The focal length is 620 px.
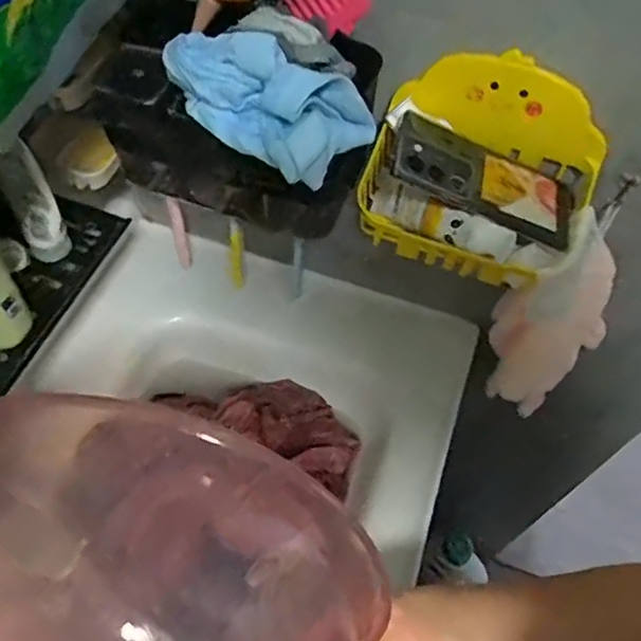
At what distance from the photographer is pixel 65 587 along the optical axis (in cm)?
54.3

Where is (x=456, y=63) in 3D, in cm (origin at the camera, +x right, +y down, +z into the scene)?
(11.3, -21.2, 51.7)

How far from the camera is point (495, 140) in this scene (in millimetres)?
568

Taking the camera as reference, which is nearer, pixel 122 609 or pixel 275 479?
pixel 122 609

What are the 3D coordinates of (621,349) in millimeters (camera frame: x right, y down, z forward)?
(415, 40, 862)

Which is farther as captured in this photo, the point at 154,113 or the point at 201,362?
the point at 201,362

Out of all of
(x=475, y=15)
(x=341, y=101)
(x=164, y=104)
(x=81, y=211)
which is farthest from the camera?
(x=81, y=211)

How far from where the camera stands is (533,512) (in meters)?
1.159

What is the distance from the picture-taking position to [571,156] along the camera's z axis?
1.793 ft

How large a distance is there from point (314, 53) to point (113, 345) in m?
0.455

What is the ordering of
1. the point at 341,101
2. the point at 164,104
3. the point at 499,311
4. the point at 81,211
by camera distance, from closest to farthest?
the point at 341,101 → the point at 164,104 → the point at 81,211 → the point at 499,311

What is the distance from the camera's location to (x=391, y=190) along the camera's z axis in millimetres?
571

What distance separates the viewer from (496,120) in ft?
1.793

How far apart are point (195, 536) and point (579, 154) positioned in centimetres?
50.7

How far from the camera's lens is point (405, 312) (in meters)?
0.773

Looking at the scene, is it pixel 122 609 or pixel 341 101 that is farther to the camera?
pixel 122 609

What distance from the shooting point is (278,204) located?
0.549 metres

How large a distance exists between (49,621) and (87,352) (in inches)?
12.17

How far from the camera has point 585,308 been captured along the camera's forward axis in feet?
2.187

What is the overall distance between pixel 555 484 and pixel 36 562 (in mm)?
878

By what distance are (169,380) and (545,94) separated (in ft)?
1.705

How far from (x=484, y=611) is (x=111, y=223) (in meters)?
0.500

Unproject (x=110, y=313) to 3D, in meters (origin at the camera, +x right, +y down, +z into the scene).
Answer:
(-0.255, -0.008, 0.759)
